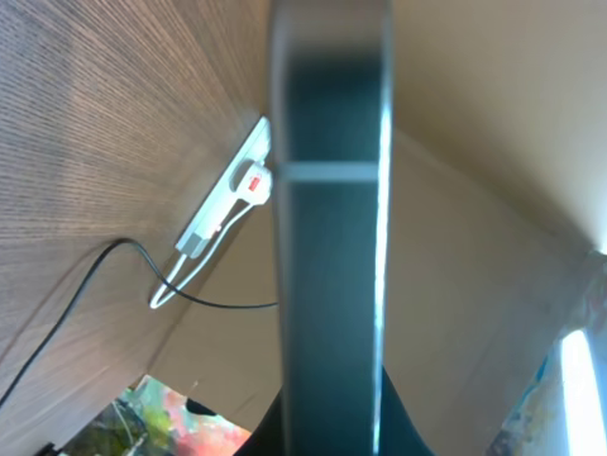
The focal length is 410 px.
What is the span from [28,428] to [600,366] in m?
3.06

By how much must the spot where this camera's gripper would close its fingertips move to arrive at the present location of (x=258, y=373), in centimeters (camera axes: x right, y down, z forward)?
(-10.5, 28.5, 81.9)

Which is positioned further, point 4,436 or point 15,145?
point 4,436

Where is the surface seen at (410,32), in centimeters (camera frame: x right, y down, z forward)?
(14.6, -26.6, 54.5)

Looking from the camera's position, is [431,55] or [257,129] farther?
[431,55]

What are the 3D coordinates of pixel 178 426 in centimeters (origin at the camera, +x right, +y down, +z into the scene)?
(-61.3, 98.3, 208.3)

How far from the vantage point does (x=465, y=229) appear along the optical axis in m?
0.91

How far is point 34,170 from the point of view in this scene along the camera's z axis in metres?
0.21

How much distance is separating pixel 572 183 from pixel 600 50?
34.4 cm

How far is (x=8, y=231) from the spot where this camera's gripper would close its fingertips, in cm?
20.3

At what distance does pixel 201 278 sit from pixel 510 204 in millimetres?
703

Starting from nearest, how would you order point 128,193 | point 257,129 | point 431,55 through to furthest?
point 128,193, point 257,129, point 431,55

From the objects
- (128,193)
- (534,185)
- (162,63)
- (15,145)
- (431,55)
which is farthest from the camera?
(534,185)

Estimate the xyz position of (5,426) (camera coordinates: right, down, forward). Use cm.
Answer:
(-25.7, 17.2, 37.8)

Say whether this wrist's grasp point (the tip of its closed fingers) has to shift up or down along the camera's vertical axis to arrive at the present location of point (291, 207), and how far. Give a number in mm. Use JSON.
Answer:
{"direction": "up", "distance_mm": 37}

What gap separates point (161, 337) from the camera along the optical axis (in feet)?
2.73

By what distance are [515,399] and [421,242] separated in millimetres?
439

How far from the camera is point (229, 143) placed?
466 mm

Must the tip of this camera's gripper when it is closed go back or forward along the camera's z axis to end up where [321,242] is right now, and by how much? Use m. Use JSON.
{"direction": "back", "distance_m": 0.043}

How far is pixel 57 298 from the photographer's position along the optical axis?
317mm

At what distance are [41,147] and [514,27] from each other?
0.44 meters

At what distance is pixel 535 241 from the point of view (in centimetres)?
91.3

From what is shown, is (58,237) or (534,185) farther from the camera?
(534,185)

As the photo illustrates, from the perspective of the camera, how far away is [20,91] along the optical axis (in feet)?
0.57

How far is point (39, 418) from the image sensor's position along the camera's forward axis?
17.67 inches

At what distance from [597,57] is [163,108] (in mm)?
401

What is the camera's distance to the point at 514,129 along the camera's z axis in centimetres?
60.7
